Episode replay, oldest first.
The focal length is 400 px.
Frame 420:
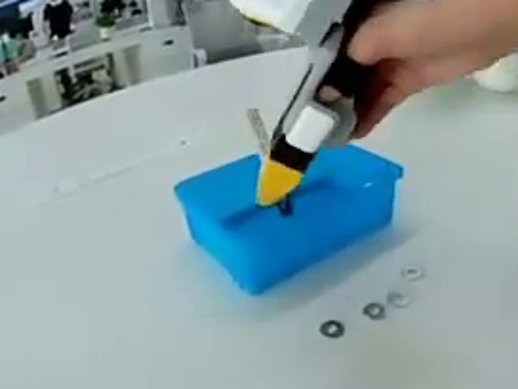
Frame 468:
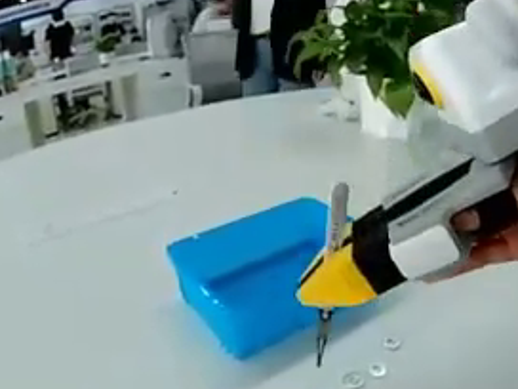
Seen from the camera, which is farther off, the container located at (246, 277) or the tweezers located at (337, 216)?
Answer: The container.
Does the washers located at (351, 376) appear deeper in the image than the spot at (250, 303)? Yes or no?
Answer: No.
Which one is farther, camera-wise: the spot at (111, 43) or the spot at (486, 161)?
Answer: The spot at (111, 43).
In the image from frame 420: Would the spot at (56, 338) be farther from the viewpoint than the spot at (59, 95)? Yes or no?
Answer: No.
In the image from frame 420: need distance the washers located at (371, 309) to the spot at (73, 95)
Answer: About 461.6cm.
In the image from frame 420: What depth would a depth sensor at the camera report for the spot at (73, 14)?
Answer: About 445.1cm.
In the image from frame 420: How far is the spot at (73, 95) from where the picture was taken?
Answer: About 414.0cm.
